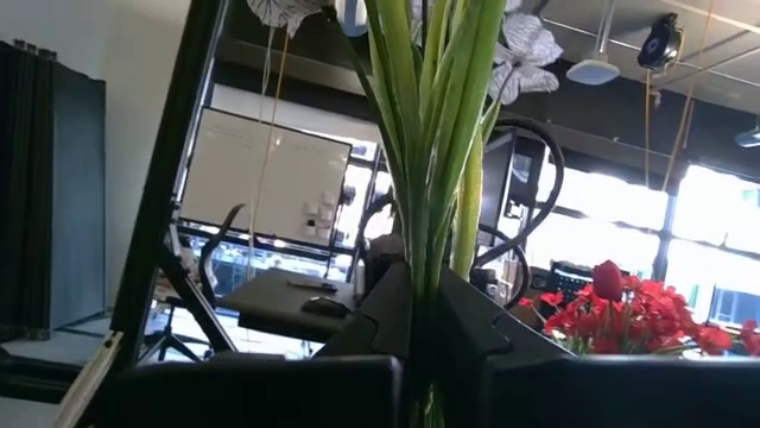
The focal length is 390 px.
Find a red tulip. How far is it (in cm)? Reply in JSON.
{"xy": [608, 275], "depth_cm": 46.6}
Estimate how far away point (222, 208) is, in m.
2.959
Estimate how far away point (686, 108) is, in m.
3.891
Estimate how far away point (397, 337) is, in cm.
6.5
